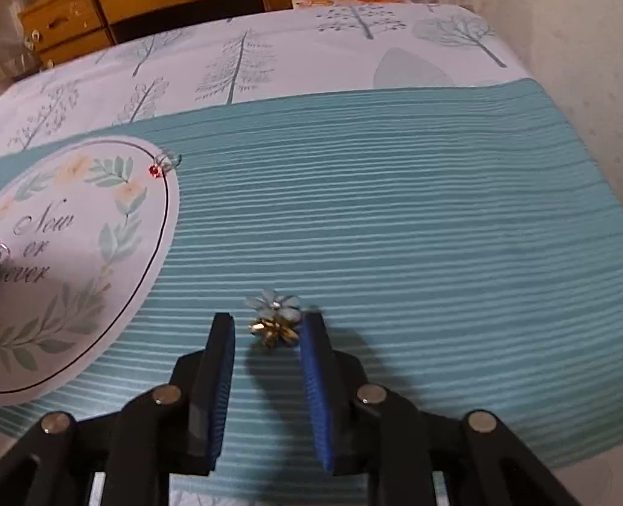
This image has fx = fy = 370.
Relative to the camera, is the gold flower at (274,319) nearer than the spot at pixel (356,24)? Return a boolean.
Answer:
True
